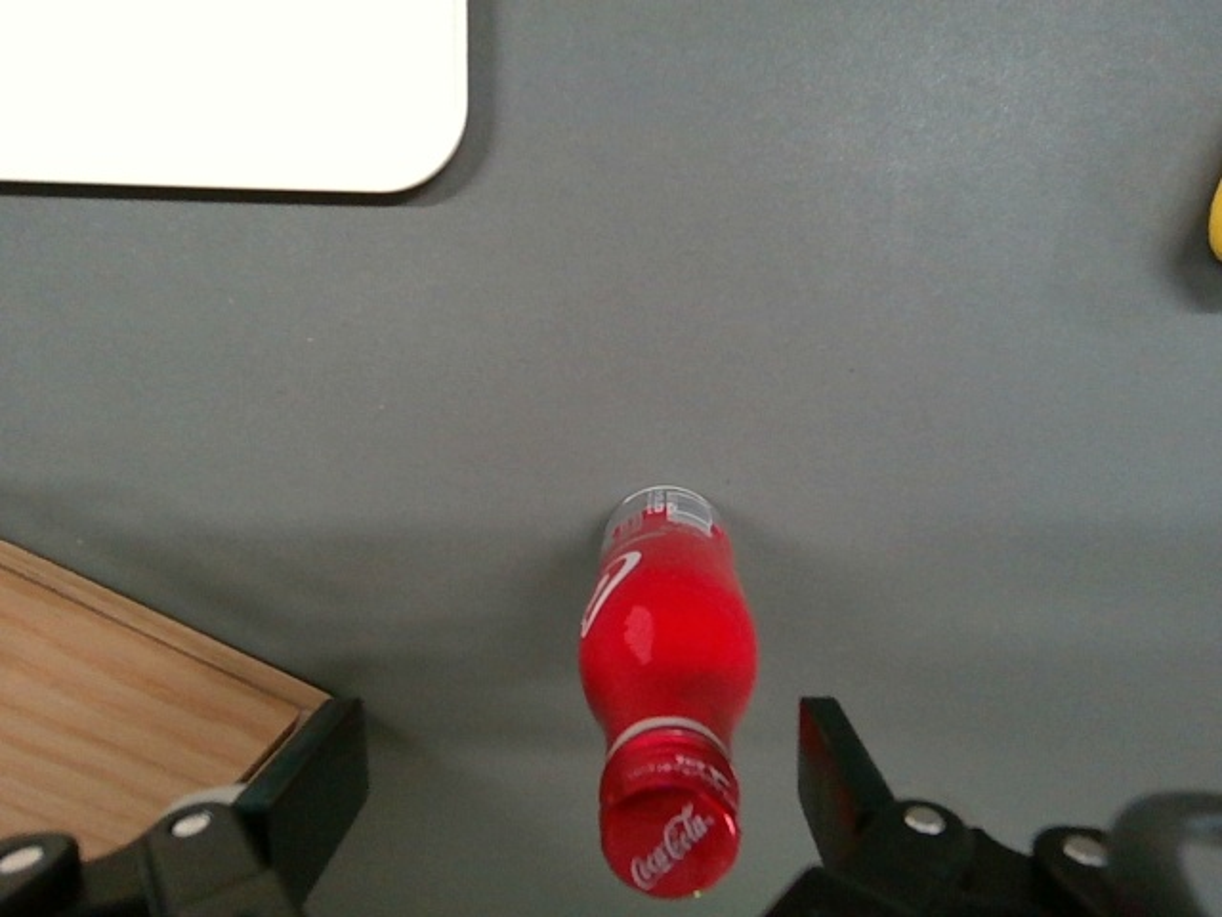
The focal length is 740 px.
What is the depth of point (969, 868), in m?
0.087
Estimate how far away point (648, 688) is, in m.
0.174
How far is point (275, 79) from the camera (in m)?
0.279
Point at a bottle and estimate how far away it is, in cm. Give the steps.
Pixel: (669, 650)
Edge pixels: (585, 693), (753, 693)
Size in the image = 753 - 585 = 168 px
Physical size ≈ 4.3 cm
Depth = focal length · physical size / size in the image = 740 · 4.3 / 168 = 18.9 cm
